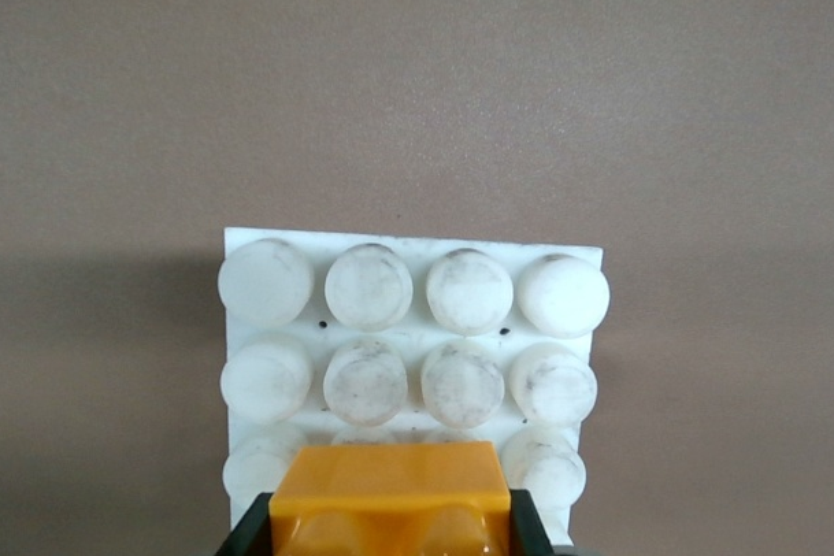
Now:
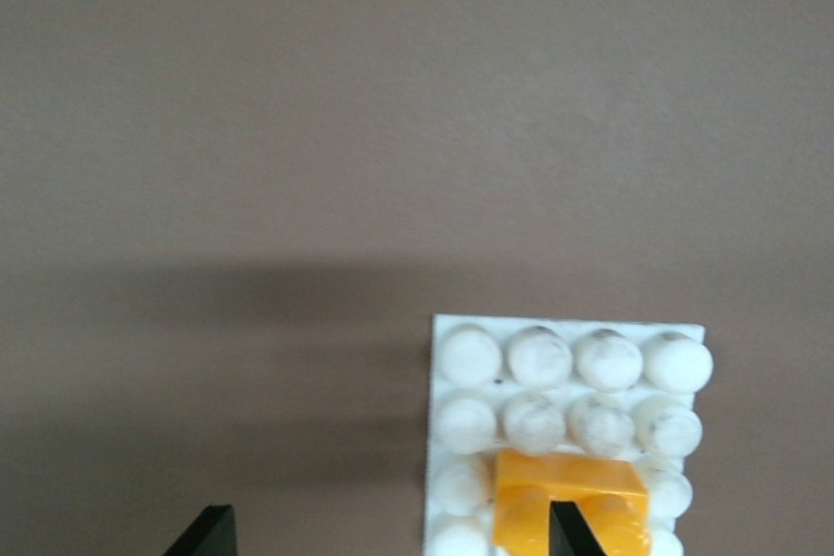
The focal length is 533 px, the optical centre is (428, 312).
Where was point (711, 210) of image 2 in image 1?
[609, 86]
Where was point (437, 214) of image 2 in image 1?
[223, 79]
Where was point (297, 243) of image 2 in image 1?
[14, 116]
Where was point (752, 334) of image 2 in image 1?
[666, 262]
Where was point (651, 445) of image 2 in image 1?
[528, 409]
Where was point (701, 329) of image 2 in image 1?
[599, 252]
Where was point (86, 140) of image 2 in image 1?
out of view
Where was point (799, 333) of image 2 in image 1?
[725, 261]
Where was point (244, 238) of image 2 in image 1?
out of view
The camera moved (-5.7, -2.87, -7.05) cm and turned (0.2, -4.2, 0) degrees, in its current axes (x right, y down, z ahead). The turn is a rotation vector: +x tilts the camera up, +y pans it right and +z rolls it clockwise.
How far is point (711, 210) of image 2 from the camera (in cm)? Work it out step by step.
Match in image 1: (609, 86)
Lens distortion: small
With the camera's turn undone = (609, 86) rotated by (-0.2, 4.2, 0) degrees = (653, 82)
Disparity in y = 82 - 210 = -128 px
Pixels from centre = 82 - 312 = -230 px
Depth = (focal length · move down - pixels from centre · move ahead) / disparity = (533 · (-2.87) - (-230) · (-7.05)) / (-128) = (-1529.71 - 1621.5) / (-128) = -3151.21 / (-128) = 24.6 cm
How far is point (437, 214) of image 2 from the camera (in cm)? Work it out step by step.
Match in image 1: (223, 79)
Lens distortion: small
With the camera's turn undone = (223, 79) rotated by (-0.2, 4.2, 0) degrees = (267, 87)
Disparity in x = 267 - 437 = -170 px
Pixels from centre = 267 - 428 = -161 px
Depth = (focal length · move right - pixels from centre · move ahead) / disparity = (533 · (-5.7) - (-161) · (-7.05)) / (-170) = (-3038.1 - 1135.05) / (-170) = -4173.15 / (-170) = 24.5 cm
